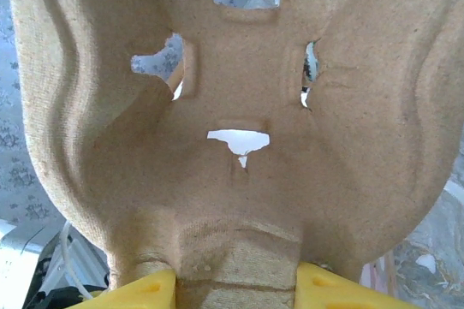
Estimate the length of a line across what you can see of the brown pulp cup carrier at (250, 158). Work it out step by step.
Physical size ~ 10.2 cm
Opposite edges: (31, 158), (455, 158)
Size in the image = 455 - 31 = 424 px
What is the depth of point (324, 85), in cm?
9.9
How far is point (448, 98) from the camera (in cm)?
7.6
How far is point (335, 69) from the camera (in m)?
0.095
